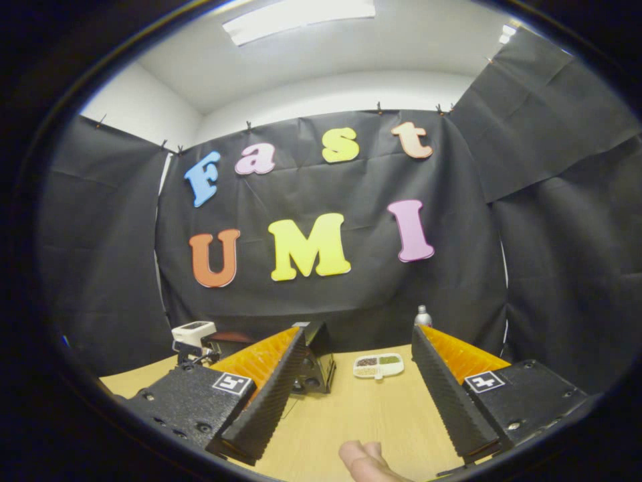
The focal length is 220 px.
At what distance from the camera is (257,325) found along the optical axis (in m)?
0.86

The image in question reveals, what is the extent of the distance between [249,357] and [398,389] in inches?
20.67

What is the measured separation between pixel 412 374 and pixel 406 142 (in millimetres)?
1122

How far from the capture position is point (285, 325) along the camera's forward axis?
2.806 ft

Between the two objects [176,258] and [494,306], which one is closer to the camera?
[494,306]

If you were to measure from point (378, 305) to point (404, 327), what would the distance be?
160 mm

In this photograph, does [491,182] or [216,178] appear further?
[216,178]

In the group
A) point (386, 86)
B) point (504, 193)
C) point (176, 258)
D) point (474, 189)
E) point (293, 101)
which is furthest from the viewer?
point (293, 101)

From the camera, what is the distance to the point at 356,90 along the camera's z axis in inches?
46.85

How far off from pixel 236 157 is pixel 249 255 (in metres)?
0.61

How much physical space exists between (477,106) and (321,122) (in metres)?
0.85

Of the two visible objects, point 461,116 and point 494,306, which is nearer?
point 494,306

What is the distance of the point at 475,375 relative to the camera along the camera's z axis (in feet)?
0.19

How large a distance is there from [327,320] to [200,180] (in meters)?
1.05

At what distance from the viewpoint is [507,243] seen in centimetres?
64.5

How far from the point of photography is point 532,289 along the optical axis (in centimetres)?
49.4

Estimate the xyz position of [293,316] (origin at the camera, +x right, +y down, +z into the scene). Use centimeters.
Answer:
(-12.3, 35.7, 86.0)

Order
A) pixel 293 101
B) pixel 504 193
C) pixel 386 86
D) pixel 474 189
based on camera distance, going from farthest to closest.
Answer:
pixel 293 101 > pixel 386 86 > pixel 474 189 > pixel 504 193

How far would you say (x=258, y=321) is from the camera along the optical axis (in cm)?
86.6

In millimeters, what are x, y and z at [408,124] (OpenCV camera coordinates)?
(446, -736, 950)

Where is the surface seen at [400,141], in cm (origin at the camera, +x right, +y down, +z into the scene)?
(38.4, -58.0, 93.4)

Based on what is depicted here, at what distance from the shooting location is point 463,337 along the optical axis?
2.322 feet

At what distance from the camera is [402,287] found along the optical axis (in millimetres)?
814
